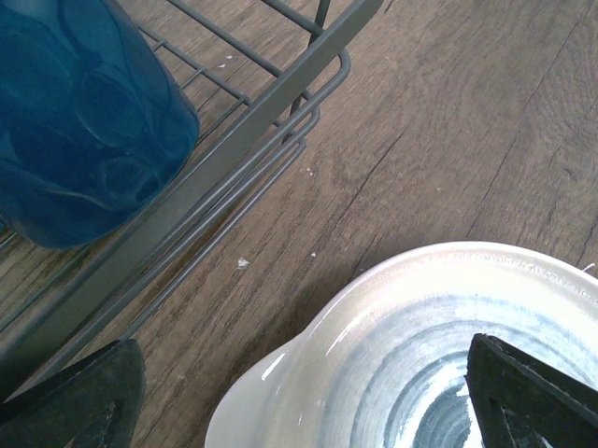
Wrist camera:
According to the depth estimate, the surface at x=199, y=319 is 169 mm from the camera.
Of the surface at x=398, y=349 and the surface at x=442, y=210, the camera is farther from the surface at x=442, y=210.
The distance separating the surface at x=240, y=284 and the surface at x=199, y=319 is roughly 25 mm.
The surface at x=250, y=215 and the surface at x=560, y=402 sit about 151 mm from each other.
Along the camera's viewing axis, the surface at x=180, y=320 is 169 mm out.
